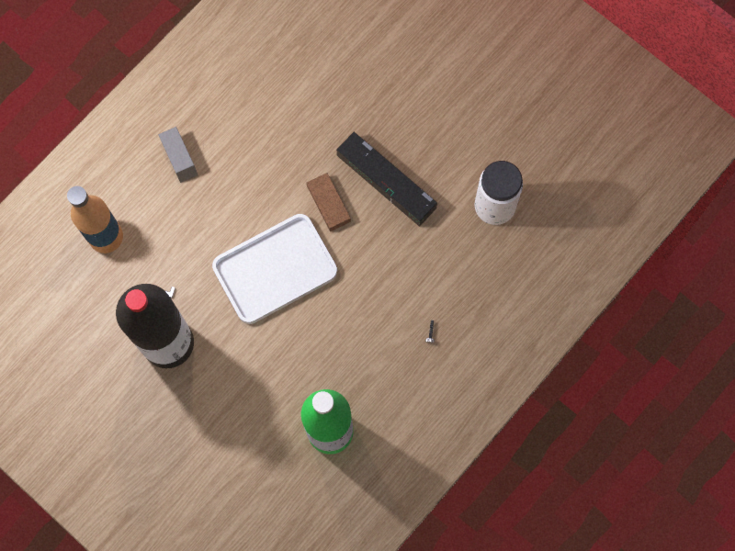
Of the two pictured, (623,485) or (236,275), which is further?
(623,485)

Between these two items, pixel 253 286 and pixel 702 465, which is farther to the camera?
pixel 702 465

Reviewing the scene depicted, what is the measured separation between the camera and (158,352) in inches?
85.30

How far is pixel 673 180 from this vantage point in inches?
93.39

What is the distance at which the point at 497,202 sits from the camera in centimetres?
223.4

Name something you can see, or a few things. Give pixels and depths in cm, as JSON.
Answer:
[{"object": "tray", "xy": [275, 268], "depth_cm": 233.7}, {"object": "bottle", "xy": [95, 220], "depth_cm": 220.2}]

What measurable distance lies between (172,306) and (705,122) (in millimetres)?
988

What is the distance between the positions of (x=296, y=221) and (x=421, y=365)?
1.071 feet

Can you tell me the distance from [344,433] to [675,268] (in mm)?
1325

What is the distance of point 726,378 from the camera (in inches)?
122.36

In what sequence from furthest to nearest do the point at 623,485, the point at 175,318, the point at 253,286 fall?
the point at 623,485 → the point at 253,286 → the point at 175,318

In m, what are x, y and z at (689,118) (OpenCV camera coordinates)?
(0.561, -0.274, 2.400)

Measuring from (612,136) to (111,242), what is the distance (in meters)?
0.878

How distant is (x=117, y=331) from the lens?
2.316m

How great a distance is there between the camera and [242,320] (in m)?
2.313

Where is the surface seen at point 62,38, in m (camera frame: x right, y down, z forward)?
(-0.736, -0.574, 3.332)

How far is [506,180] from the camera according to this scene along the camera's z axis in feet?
7.296

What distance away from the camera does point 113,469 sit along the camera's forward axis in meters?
2.258
